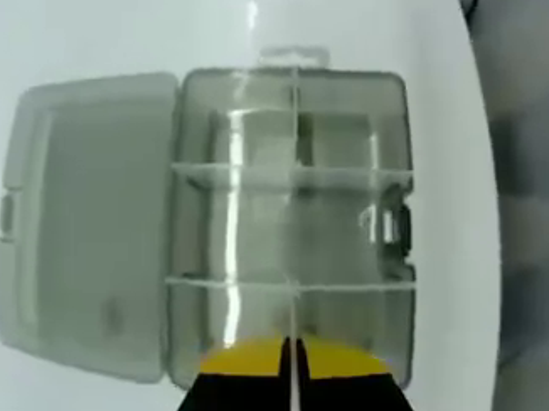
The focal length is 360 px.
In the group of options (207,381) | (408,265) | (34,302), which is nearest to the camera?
(207,381)

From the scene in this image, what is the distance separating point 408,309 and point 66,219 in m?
0.200

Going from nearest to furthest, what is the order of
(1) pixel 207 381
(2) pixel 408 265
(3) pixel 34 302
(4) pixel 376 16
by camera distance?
(1) pixel 207 381 → (2) pixel 408 265 → (3) pixel 34 302 → (4) pixel 376 16

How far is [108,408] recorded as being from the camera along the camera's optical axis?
195 millimetres

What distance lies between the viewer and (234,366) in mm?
89

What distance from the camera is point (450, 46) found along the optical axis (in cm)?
22.6

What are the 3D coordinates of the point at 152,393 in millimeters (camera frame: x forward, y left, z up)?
(197, 78, -120)

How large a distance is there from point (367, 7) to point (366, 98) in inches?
3.94

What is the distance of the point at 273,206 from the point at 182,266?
6.5 centimetres

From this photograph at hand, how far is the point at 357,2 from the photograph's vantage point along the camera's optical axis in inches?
9.14

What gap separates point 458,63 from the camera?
0.733 ft

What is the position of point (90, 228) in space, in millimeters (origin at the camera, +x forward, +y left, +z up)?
(193, 110, -15)

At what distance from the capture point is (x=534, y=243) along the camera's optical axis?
0.209 meters

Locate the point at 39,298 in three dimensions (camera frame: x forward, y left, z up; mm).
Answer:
(183, 146, -60)

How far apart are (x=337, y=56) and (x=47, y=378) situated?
30.9 centimetres

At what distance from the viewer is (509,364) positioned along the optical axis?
0.676ft

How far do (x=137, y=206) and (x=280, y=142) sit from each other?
0.093m

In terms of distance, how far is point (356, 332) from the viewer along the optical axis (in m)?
0.197

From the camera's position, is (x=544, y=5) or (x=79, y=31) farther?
(x=79, y=31)

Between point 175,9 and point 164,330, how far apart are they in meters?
0.223

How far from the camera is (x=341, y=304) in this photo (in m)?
0.200

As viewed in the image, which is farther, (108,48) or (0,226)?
(108,48)

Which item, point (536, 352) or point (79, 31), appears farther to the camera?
point (79, 31)
